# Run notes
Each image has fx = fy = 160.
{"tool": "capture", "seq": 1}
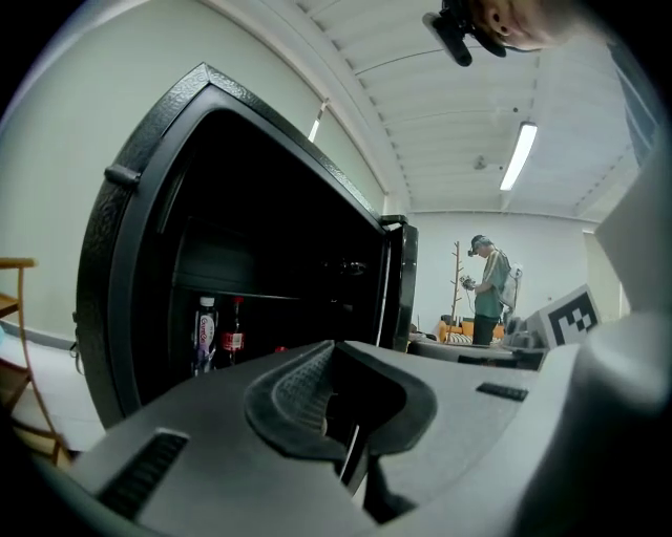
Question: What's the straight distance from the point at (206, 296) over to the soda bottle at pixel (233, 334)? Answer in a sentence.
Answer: The point at (206, 296) and the soda bottle at pixel (233, 334) are 104 millimetres apart.

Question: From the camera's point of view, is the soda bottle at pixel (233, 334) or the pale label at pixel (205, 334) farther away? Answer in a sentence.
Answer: Between the pale label at pixel (205, 334) and the soda bottle at pixel (233, 334), the object deeper in the scene is the soda bottle.

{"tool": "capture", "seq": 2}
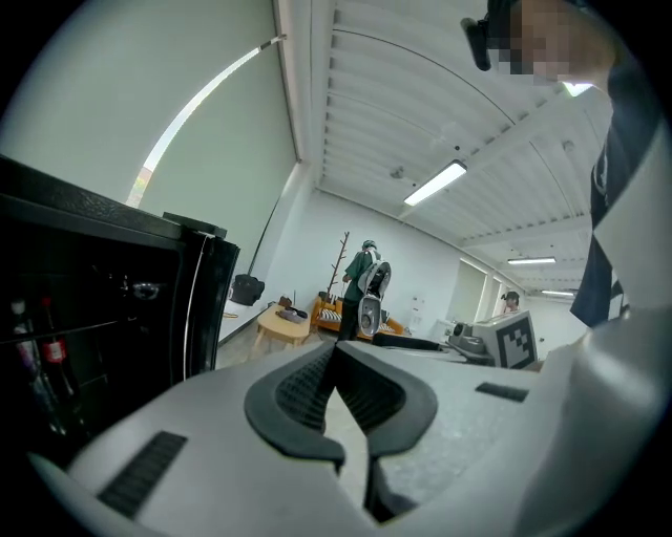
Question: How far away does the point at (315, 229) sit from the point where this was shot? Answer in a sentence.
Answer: The point at (315, 229) sits 3264 millimetres from the camera.

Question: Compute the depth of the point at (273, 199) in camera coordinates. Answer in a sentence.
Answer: The photo places the point at (273, 199) at a depth of 2003 millimetres.

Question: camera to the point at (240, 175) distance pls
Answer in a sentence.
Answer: The depth of the point at (240, 175) is 1128 millimetres.

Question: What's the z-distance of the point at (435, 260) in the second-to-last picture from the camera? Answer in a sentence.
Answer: The depth at the point at (435, 260) in the second-to-last picture is 2818 millimetres.

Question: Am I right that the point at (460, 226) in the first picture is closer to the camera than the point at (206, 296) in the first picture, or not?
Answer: no

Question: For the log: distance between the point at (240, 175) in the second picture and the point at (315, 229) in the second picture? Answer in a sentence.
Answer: The straight-line distance between the point at (240, 175) in the second picture and the point at (315, 229) in the second picture is 2173 millimetres.

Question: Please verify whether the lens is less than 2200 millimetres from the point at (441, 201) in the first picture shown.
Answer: no

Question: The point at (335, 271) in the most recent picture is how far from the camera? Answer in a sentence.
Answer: The camera sees the point at (335, 271) in the most recent picture at a depth of 2283 millimetres.

